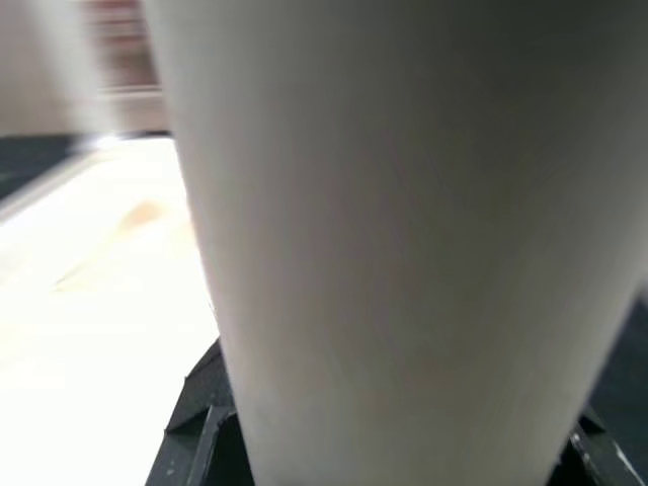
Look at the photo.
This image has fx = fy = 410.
Ranking the surface at (535, 112) and the surface at (94, 241) by distance from the camera, which comes out farther? It would be the surface at (94, 241).
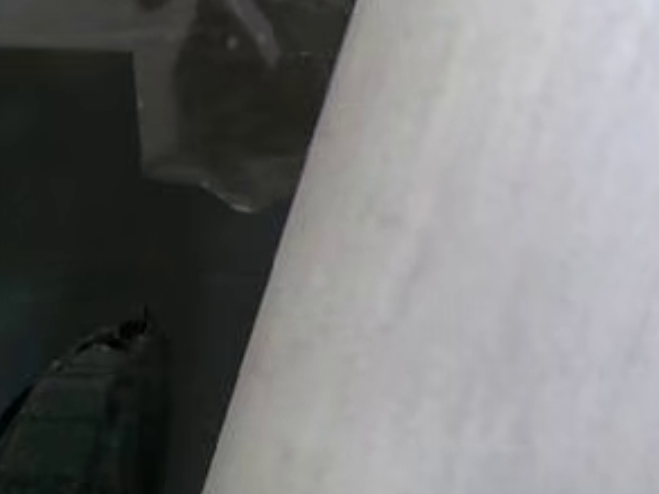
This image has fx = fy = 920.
Ranking the surface at (362, 240) and the surface at (136, 145) by distance from the camera, which comes out farther? It would be the surface at (136, 145).
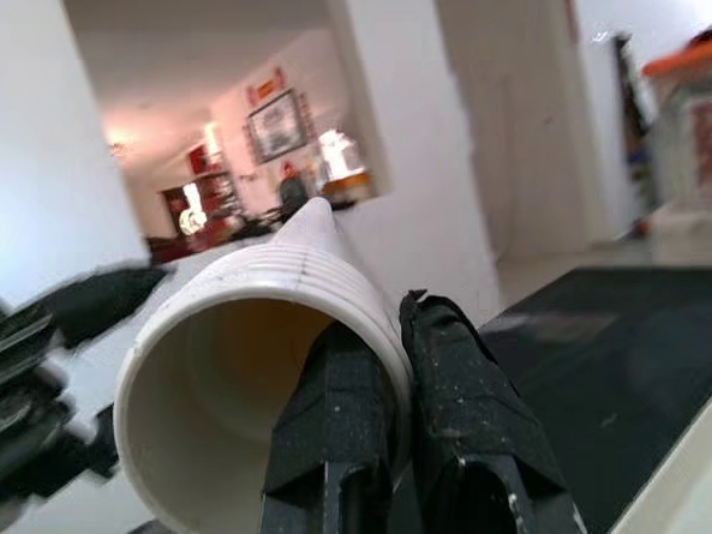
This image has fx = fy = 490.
Ranking the surface at (163, 478) and the surface at (94, 289) by distance from the camera, which comes out farther? It would be the surface at (94, 289).
